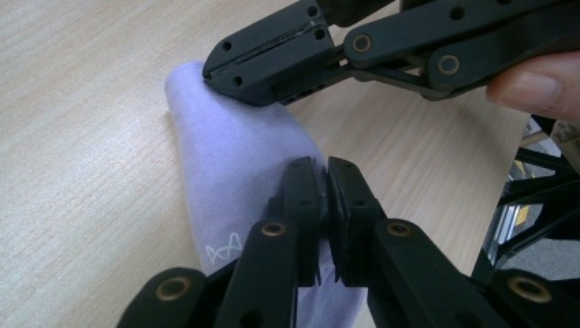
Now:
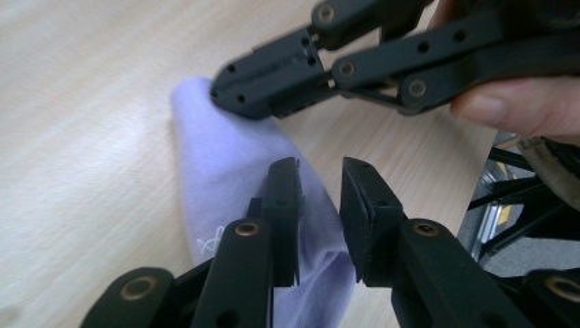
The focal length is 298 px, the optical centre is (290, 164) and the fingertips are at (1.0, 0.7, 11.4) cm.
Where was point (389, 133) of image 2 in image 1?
[409, 127]
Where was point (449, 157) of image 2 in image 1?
[474, 154]
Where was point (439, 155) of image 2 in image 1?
[464, 151]
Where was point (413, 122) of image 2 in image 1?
[436, 115]
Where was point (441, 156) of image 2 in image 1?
[465, 153]
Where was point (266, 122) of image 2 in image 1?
[270, 110]
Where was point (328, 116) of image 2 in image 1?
[343, 108]
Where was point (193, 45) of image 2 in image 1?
[193, 30]
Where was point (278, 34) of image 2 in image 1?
[281, 8]
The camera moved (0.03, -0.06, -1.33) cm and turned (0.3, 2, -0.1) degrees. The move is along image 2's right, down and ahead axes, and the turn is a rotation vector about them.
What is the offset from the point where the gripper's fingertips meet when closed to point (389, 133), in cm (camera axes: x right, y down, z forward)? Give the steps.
Match in image 1: (409, 127)
Lens distortion: small
With the camera's turn undone = (409, 127) rotated by (-0.3, -2, 0.1) degrees = (397, 129)
Shift in x = 397 − 389 = 8 px, too small to triangulate
Depth ≈ 17.9 cm
Right of the camera = (x − centre x) × depth ÷ focal length = (389 − 290) × 17.9 ÷ 298 = 5.9 cm
Down from the camera = (y − centre y) × depth ÷ focal length = (133 − 164) × 17.9 ÷ 298 = -1.9 cm
Offset = (right, down, depth) − fingertips = (5.9, -1.9, 17.9) − (1.0, 0.7, 11.4) = (4.9, -2.6, 6.5) cm
Between the fingers? no
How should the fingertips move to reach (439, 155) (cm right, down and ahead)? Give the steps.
Match in image 1: (464, 151)
Lens distortion: small
With the camera's turn undone = (464, 151) rotated by (-0.3, -2, 0.1) degrees = (450, 153)
Shift in x = 450 − 439 = 11 px
Pixels from centre = 450 − 290 = 160 px
Depth = (focal length × move right − pixels from centre × move ahead) ÷ shift = (298 × 0.03 − 160 × (-1.33)) ÷ 11 = (8.94 − (-212.8)) ÷ 11 = 221.74 ÷ 11 = 20.2 cm
Right of the camera = (x − centre x) × depth ÷ focal length = (439 − 290) × 20.2 ÷ 298 = 10.1 cm
Down from the camera = (y − centre y) × depth ÷ focal length = (155 − 164) × 20.2 ÷ 298 = -0.6 cm
Offset = (right, down, depth) − fingertips = (10.1, -0.6, 20.2) − (1.0, 0.7, 11.4) = (9.1, -1.3, 8.8) cm
Between the fingers? no
